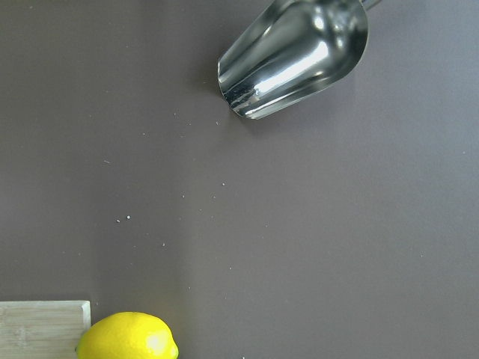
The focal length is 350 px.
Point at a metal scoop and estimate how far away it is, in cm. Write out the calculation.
Position in the image: (296, 56)
Edges: (219, 83), (365, 12)
Apparent size = √((365 - 219)² + (83 - 12)²) = 162 px
Actual size ≈ 15.0 cm
Distance from the camera = focal length · actual size / apparent size = 350 · 15.0 / 162 = 32.4 cm
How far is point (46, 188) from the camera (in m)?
0.355
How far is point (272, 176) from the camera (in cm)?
35.9
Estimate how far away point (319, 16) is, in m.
0.329
